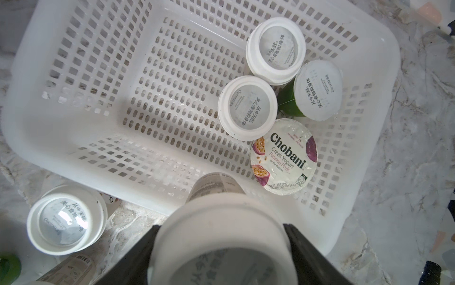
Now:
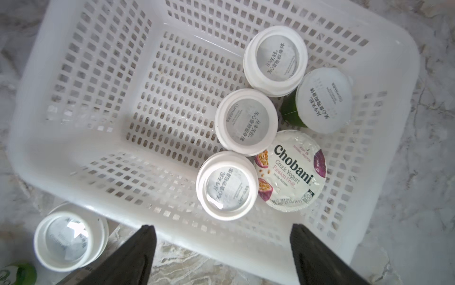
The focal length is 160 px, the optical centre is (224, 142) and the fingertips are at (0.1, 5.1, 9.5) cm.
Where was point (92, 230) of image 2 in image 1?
[90, 212]
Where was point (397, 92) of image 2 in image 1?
[380, 85]
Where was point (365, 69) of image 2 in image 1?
[354, 63]
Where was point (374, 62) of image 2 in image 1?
[362, 57]
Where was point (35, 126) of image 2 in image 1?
[32, 102]
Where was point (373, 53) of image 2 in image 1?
[362, 49]
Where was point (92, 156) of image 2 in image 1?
[90, 138]
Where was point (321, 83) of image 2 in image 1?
[316, 74]
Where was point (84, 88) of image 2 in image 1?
[83, 66]
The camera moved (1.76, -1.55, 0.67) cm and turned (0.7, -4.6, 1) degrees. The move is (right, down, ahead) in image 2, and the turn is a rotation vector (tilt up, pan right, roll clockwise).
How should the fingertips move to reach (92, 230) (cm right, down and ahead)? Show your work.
Same point in image 1: (90, 212)
Lens distortion: small
With the camera's turn undone = (90, 212) rotated by (-0.7, 4.6, -1) degrees = (111, 212)
Disparity in x = 111 - 92 = 19 px
Pixels from centre = 111 - 224 = -113 px
Depth = (focal length · move right - pixels from centre · move ahead) / disparity = (160 · 1.76 - (-113) · 0.67) / 19 = (281.6 - (-75.71)) / 19 = 357.31 / 19 = 18.8 cm
Right of the camera ≈ -15.6 cm
Down from the camera ≈ 9.7 cm
From the fingertips = (right, down, depth) - fingertips = (-15.6, 9.7, 18.8) - (0.1, 5.1, 9.5) = (-15.7, 4.6, 9.3) cm
Between the fingers? no
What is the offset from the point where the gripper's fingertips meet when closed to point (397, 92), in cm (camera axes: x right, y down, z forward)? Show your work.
Same point in image 1: (380, 85)
Lens distortion: small
With the camera's turn undone = (380, 85) rotated by (-0.7, 4.6, -1) degrees = (405, 79)
Disparity in y = 79 - 92 = -13 px
Pixels from centre = 79 - 142 = -63 px
Depth = (focal length · move down - pixels from centre · move ahead) / disparity = (160 · (-1.55) - (-63) · 0.67) / (-13) = (-248 - (-42.21)) / (-13) = -205.79 / (-13) = 15.8 cm
Right of the camera ≈ 17.1 cm
Down from the camera ≈ -4.6 cm
From the fingertips = (right, down, depth) - fingertips = (17.1, -4.6, 15.8) - (0.1, 5.1, 9.5) = (17.0, -9.7, 6.3) cm
Between the fingers? no
